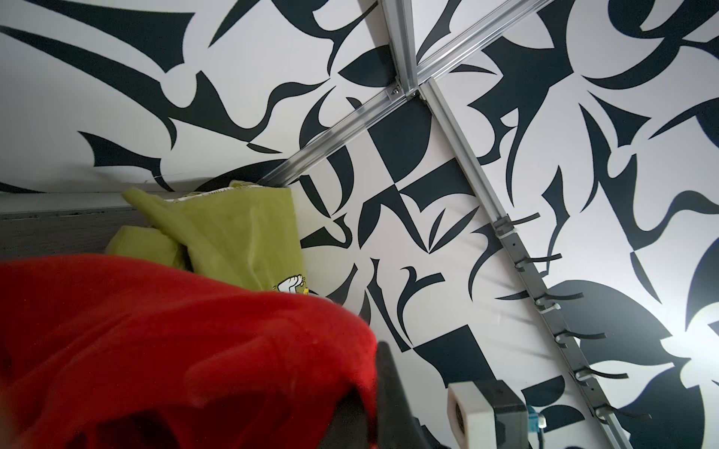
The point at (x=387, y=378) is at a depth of seventy-two millimetres.
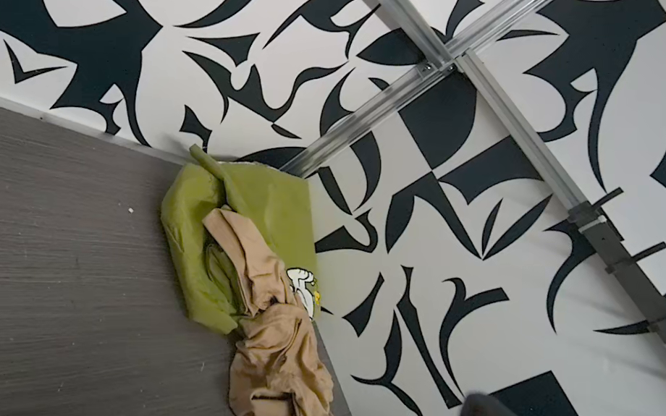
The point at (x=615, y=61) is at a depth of eight hundred thirty-eight millimetres.
